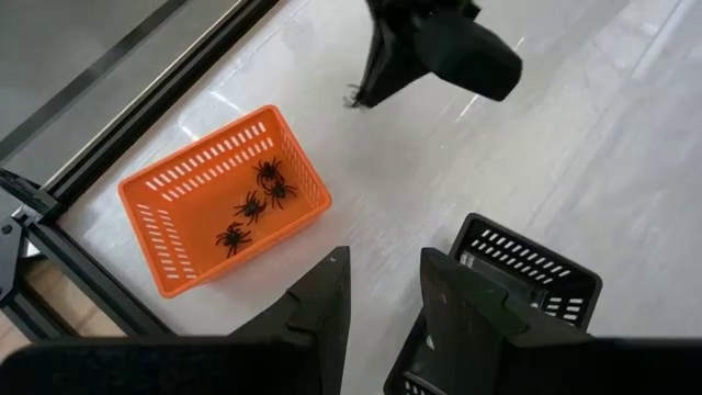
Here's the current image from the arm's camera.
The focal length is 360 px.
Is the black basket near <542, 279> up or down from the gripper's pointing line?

down

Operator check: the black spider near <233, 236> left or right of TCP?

left

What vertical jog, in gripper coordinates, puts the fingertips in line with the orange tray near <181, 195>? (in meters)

down: 0.057 meters

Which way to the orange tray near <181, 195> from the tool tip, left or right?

left

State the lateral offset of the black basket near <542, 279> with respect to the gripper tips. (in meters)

right: 0.152 meters

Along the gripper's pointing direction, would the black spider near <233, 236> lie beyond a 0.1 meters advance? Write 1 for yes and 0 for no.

1

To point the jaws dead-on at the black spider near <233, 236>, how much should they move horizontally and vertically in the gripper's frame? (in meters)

left: 0.126 meters / down: 0.092 meters

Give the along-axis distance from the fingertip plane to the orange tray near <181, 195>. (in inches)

9.0 inches

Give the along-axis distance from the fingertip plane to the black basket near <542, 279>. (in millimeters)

168 millimeters

